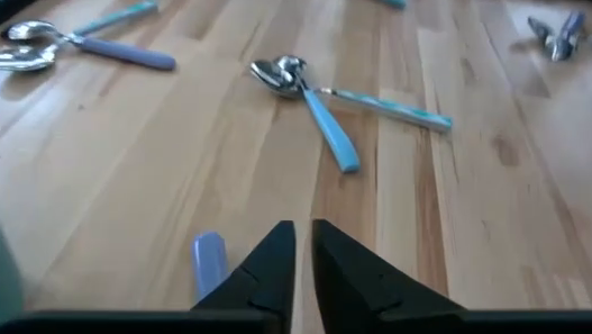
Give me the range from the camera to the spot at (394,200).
Maybe 10.2 inches.
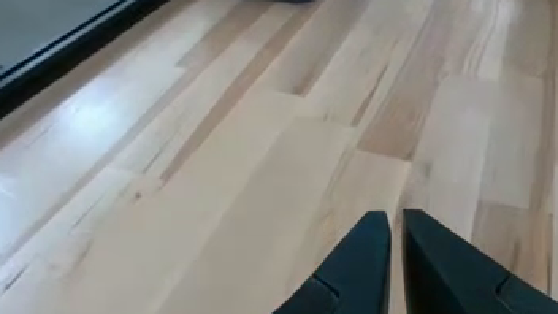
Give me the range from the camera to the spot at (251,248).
Maybe 10.9 inches.
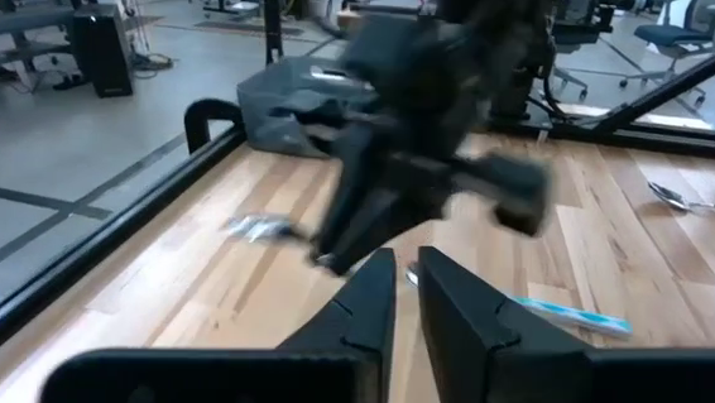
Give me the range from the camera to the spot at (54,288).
Maybe 12.8 inches.
